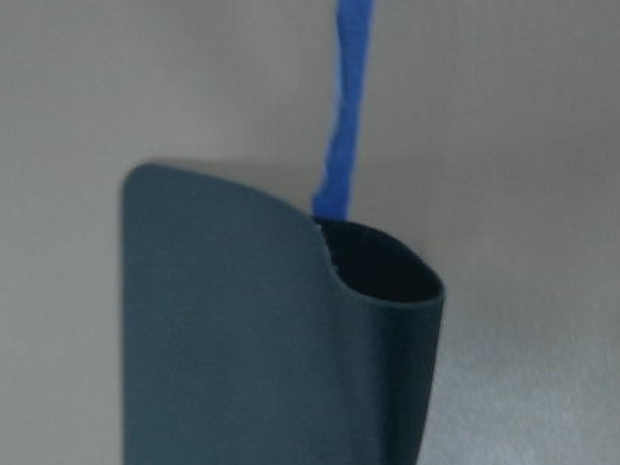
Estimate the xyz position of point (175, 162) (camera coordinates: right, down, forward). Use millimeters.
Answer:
(-40, -21, 203)

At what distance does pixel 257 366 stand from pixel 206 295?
29 millimetres

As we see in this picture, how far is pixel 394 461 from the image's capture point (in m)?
0.151

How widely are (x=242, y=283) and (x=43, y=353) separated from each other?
80mm

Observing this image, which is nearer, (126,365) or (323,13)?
(323,13)

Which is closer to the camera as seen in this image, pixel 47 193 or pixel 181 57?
pixel 181 57

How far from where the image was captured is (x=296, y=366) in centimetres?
21.7

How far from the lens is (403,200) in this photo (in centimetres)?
19.1

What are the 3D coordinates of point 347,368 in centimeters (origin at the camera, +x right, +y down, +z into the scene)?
(0.9, 3.1, 15.6)

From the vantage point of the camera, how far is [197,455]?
0.243 metres

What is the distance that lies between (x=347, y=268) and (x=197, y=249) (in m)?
0.048

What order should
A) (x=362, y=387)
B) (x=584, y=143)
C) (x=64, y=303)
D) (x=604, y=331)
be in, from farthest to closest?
(x=64, y=303) → (x=604, y=331) → (x=584, y=143) → (x=362, y=387)

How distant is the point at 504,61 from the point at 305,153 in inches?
2.36

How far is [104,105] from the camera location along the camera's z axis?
199mm

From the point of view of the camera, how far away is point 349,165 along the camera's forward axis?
191 mm

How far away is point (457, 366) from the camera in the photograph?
0.209 meters

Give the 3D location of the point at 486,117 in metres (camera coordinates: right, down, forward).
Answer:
(0.047, -0.031, 0.177)

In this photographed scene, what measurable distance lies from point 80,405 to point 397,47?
166mm

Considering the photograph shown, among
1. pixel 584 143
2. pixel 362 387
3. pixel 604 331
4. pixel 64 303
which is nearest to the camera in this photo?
pixel 362 387

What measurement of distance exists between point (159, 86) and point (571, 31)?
0.113m

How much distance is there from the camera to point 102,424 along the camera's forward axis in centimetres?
24.6

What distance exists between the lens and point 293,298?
8.25 inches

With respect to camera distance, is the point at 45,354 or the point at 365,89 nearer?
the point at 365,89
